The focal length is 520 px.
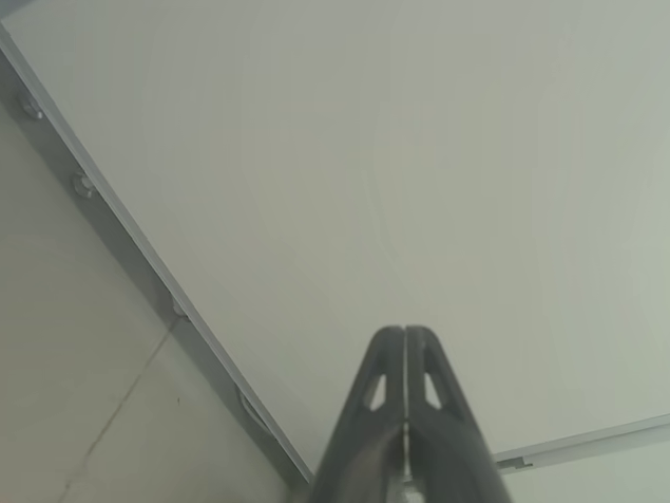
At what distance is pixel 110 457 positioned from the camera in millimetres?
677

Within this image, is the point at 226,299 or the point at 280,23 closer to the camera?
the point at 280,23

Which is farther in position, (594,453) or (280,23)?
(594,453)

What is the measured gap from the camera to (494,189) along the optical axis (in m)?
0.633

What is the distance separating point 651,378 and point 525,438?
247 millimetres

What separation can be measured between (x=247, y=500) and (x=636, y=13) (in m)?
0.914

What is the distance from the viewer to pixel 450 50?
1.815 feet

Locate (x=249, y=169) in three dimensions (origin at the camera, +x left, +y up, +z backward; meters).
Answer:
(0.107, 0.103, -0.678)

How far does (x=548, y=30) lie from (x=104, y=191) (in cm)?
58.3

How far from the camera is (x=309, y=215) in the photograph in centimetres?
70.2

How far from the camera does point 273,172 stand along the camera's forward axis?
2.218ft

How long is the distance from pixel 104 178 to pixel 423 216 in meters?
0.419

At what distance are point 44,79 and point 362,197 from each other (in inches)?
15.65

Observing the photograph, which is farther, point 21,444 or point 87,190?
point 87,190

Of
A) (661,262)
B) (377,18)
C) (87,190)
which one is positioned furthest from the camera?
(87,190)

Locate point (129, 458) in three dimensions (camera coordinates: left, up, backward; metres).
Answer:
(0.267, -0.270, -0.703)

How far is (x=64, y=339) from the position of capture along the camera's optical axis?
2.197ft

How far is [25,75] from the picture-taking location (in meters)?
0.653

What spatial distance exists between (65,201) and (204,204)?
0.602 feet

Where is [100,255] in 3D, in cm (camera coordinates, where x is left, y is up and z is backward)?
(32.3, -0.6, -76.5)

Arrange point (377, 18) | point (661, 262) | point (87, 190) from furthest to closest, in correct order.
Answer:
point (87, 190) → point (661, 262) → point (377, 18)

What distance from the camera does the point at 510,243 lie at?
0.673 m

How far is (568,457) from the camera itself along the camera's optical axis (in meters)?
0.884
